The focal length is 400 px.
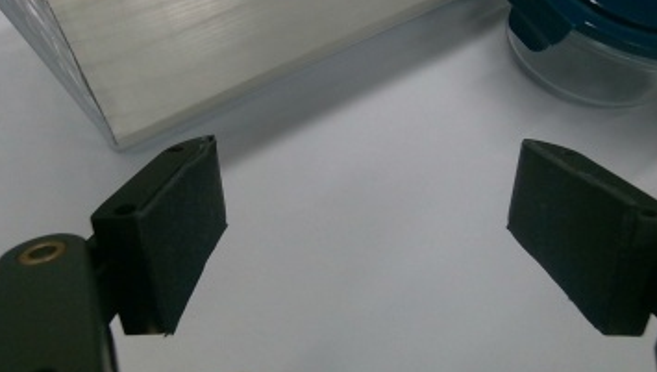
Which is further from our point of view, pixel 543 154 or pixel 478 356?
pixel 478 356

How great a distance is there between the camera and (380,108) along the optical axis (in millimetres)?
274

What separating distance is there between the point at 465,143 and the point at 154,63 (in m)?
0.214

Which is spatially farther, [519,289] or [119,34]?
[119,34]

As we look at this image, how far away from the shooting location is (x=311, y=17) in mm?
294

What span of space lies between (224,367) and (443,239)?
133mm

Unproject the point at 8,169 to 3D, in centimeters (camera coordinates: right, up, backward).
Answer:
(-19.1, 1.0, -24.4)

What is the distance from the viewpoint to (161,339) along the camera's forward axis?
202 millimetres

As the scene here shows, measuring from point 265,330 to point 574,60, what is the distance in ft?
0.842

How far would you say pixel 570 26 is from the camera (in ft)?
0.716

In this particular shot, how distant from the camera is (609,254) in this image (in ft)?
0.249

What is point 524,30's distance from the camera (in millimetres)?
243

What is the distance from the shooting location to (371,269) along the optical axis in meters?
0.221

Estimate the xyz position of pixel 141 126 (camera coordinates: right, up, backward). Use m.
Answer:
(-0.113, 0.036, -0.246)

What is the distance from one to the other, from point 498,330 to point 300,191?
131 mm

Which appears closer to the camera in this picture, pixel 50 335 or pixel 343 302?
pixel 50 335

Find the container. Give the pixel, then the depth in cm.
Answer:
(615, 24), 21.6 cm

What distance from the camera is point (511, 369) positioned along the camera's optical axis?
198 millimetres
